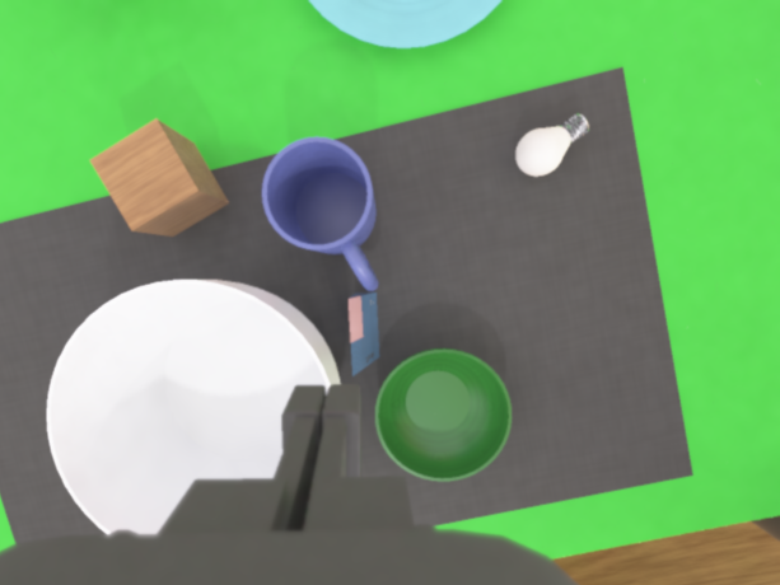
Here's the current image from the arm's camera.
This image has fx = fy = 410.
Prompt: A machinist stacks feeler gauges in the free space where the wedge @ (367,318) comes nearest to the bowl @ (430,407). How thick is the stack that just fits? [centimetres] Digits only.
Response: 1.7

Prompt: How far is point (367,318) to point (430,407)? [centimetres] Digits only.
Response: 9.9

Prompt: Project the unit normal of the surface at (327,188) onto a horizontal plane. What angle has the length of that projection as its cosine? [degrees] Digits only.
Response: 90

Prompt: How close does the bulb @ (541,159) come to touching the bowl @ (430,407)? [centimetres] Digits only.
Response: 14.7

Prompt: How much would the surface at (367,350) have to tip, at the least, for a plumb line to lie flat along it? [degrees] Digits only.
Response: 17

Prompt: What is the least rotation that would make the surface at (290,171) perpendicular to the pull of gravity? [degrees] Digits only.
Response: 90

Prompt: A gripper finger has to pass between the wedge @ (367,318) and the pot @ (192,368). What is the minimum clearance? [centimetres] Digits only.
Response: 1.0

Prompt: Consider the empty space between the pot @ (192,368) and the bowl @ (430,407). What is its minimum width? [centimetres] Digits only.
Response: 2.7

